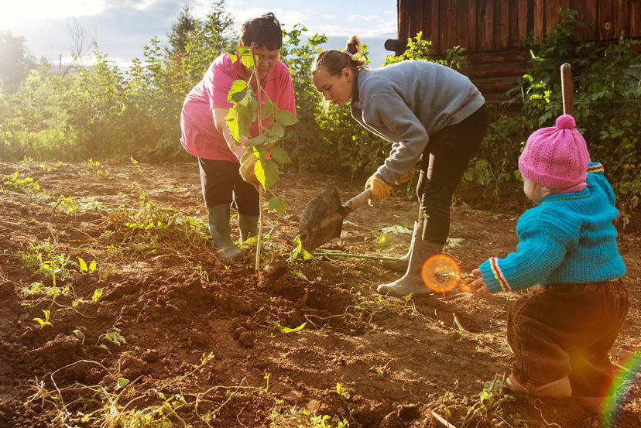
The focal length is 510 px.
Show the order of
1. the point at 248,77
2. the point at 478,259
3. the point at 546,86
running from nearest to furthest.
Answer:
the point at 248,77, the point at 478,259, the point at 546,86

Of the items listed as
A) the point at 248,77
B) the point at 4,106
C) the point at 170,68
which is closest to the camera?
the point at 248,77

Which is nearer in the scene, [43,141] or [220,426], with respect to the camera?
[220,426]

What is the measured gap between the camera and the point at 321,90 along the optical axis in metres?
2.97

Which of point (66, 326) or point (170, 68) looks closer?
point (66, 326)

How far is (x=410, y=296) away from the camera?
10.1 feet

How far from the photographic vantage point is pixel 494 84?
8036mm

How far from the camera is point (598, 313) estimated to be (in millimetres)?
1945

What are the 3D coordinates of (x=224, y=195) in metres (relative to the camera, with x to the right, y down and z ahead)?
(-0.67, -0.13, 3.47)

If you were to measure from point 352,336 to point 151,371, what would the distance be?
3.30 ft

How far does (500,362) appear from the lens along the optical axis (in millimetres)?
2377

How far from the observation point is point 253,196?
145 inches

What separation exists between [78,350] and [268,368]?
30.8 inches

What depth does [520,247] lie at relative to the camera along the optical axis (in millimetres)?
1846

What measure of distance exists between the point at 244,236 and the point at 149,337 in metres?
1.56

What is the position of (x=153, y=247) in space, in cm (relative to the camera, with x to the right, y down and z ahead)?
(-117, 23, 349)

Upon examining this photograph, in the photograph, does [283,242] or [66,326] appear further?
[283,242]

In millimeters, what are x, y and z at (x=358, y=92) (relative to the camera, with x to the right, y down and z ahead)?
(214, -699, 2900)

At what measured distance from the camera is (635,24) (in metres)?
6.97

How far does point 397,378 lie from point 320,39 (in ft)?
18.5

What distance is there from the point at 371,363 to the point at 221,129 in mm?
1638

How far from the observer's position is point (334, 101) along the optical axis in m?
2.99

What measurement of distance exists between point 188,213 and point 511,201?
3538 mm
